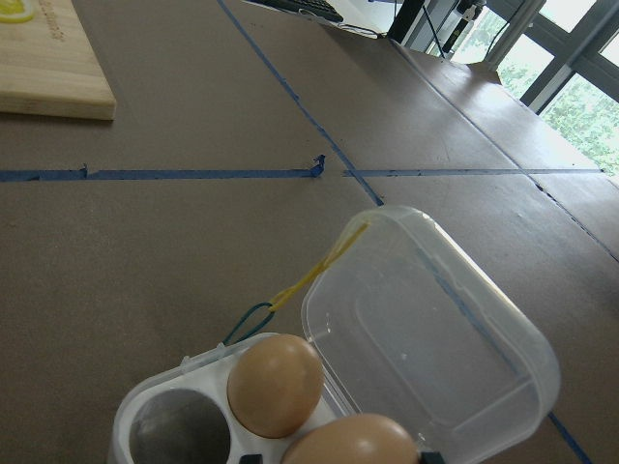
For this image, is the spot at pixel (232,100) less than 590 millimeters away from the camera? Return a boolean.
True
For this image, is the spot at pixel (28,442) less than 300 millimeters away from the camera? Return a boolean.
True
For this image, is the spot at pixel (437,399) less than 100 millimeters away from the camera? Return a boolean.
False
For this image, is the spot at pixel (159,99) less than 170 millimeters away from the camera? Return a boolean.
False
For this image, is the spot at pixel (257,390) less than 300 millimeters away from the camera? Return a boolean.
True
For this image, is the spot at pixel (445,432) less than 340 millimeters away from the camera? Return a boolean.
True
